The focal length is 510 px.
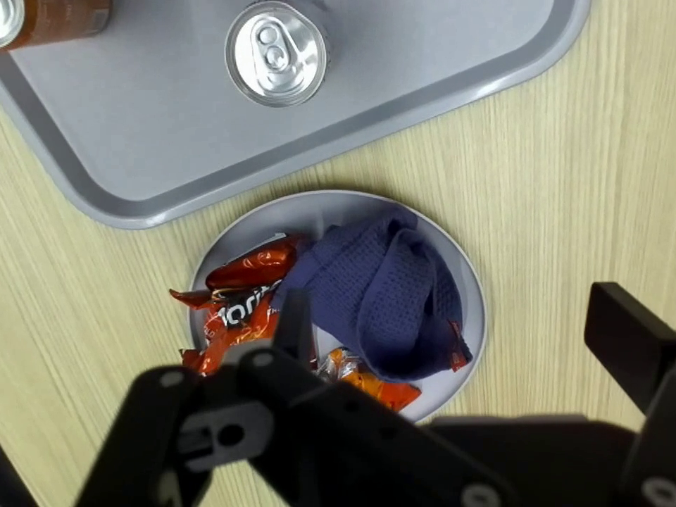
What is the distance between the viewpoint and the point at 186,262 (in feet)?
1.491

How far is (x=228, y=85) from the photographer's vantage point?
15.06 inches

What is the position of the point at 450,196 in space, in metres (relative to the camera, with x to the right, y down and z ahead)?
(0.091, -0.047, 0.414)

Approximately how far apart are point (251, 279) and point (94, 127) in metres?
0.169

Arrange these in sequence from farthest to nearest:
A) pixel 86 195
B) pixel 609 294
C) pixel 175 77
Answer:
pixel 86 195 > pixel 175 77 > pixel 609 294

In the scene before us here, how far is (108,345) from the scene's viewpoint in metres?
0.500

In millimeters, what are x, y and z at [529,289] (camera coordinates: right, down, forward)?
(168, 32, 448)

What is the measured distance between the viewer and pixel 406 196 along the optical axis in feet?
1.367

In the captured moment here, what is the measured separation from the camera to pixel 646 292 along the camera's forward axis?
44.3cm

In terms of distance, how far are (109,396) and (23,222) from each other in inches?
7.61

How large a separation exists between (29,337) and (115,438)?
486 millimetres

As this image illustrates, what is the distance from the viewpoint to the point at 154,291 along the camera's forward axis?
0.469 m

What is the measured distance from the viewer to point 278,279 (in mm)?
404

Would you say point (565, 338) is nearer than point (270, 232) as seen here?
No

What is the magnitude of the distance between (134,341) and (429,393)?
11.28 inches

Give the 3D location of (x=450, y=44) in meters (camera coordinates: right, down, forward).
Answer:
(0.080, -0.149, 0.361)

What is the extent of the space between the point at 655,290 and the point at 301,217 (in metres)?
0.314

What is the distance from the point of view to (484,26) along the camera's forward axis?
35.4 cm

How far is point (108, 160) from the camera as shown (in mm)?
413

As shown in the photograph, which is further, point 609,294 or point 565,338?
point 565,338

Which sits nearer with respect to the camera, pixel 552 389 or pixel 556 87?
pixel 556 87

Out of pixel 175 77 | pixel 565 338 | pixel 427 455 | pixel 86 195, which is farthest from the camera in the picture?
pixel 565 338

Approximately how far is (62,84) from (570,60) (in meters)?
0.373
